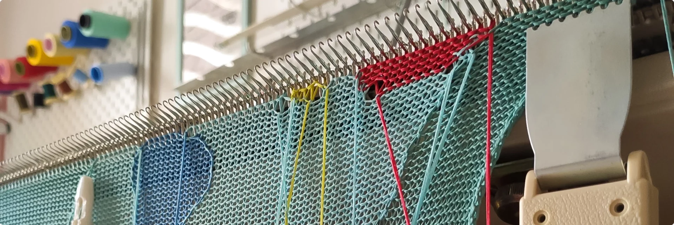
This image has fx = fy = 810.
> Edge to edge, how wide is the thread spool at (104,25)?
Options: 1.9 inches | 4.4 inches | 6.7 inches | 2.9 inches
1.9 inches
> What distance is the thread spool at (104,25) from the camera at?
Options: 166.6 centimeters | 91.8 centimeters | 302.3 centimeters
166.6 centimeters
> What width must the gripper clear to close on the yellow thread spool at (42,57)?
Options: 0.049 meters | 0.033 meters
0.049 meters
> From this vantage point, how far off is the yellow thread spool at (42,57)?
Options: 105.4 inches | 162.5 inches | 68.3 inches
68.3 inches
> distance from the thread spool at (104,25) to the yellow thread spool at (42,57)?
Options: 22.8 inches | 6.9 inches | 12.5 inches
6.9 inches
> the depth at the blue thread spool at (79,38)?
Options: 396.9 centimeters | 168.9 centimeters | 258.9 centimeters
168.9 centimeters
